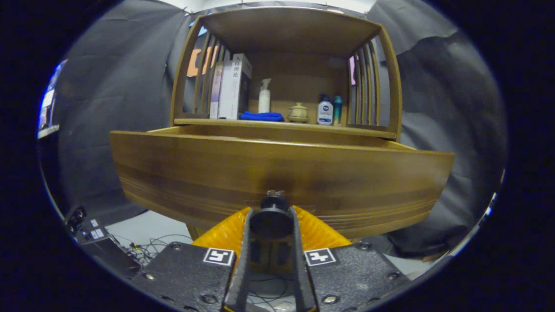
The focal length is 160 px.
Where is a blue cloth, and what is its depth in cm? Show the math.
Position in the image: (269, 116)
Edges: (241, 115), (283, 117)
Size in pixels = √((283 - 241)² + (117 - 115)²) = 42 px
Actual size ≈ 13.8 cm
Distance from the camera = focal length × actual size / size in pixels = 160 × 13.8 / 42 = 52.6 cm
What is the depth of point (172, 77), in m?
0.89
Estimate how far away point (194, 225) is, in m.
0.16
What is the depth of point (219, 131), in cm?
32.9
